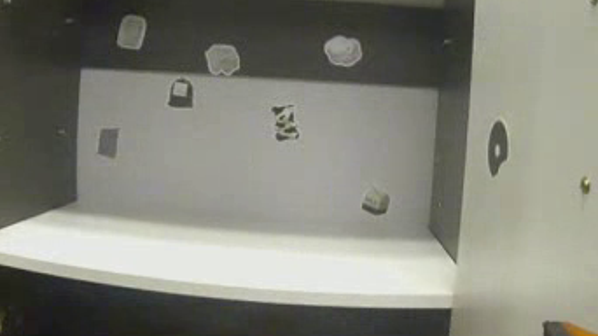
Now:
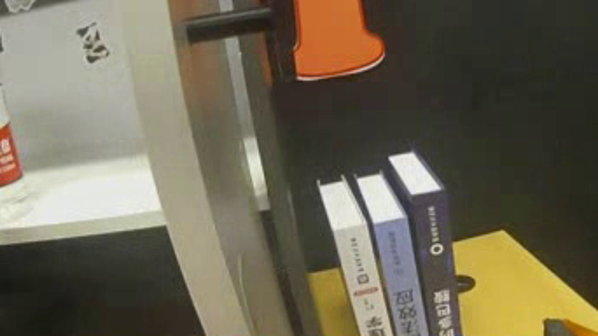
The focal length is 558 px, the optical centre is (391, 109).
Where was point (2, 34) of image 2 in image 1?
[194, 90]
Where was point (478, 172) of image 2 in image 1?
hidden
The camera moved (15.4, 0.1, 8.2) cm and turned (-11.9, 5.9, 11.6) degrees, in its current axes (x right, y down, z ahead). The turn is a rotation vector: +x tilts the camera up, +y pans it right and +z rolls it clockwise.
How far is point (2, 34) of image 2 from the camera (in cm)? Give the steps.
In image 1: (194, 90)
Lens distortion: too large to triangulate
Depth: about 59.9 cm
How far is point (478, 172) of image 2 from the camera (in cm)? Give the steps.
In image 1: hidden, so can't triangulate
Depth: about 98.4 cm
